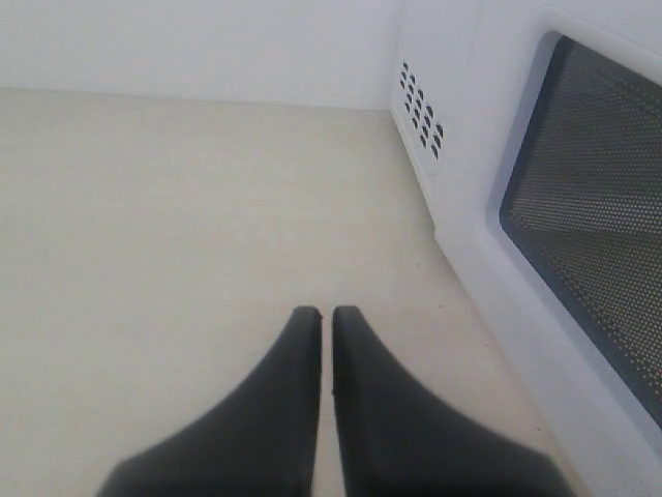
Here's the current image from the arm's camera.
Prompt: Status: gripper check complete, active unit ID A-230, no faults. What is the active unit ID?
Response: A-230

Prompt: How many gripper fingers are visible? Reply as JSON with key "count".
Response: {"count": 2}

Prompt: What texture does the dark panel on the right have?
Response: It has a fine, mesh-like texture.

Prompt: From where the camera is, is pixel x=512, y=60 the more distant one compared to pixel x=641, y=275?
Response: yes

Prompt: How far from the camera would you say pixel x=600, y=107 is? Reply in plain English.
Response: Roughly 10.1 inches from the viewpoint.

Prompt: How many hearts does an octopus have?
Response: Three hearts

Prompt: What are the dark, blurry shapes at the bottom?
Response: They are the fingers of the gripper.

